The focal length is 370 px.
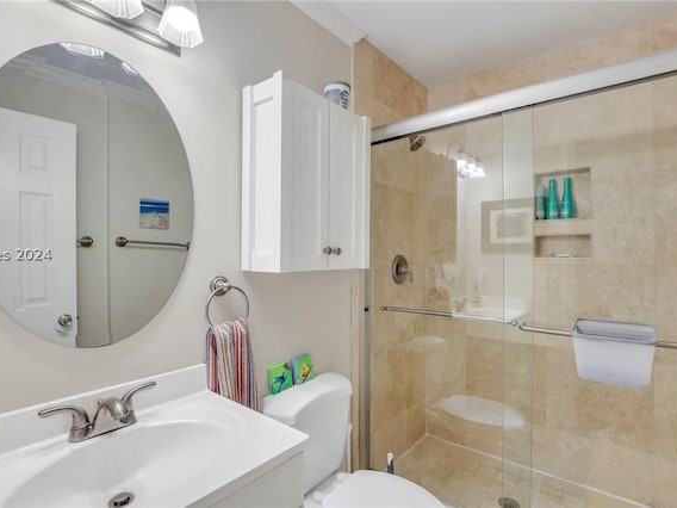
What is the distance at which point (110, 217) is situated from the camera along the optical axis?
102cm

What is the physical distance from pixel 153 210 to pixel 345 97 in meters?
0.89

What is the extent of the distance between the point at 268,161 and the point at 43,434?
37.8 inches

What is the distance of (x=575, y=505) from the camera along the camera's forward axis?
1879 mm

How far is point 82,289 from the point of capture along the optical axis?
96 centimetres

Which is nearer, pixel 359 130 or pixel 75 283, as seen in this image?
pixel 75 283

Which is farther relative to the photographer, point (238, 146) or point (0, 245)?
point (238, 146)

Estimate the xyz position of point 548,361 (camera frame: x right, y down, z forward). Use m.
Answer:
(1.12, 0.57, 2.01)

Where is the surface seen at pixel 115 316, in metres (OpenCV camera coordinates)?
(-0.62, 0.17, 1.02)

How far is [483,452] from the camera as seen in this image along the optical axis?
2062 millimetres

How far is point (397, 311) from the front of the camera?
2.06 meters

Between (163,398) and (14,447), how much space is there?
346 mm

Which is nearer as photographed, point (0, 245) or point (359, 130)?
point (0, 245)

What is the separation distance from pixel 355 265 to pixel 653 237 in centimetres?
138

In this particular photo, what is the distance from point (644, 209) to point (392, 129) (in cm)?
122

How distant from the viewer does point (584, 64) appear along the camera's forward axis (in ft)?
6.75

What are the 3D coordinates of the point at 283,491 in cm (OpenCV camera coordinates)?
(-13, 56, 88)

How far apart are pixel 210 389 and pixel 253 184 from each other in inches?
28.0

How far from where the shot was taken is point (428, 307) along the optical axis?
6.75 feet

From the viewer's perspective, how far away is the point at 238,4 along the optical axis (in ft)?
4.36

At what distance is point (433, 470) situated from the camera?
2042 millimetres

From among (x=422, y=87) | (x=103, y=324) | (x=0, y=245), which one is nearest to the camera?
(x=0, y=245)

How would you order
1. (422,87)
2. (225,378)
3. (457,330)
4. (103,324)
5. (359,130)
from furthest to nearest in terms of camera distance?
(422,87)
(457,330)
(359,130)
(225,378)
(103,324)
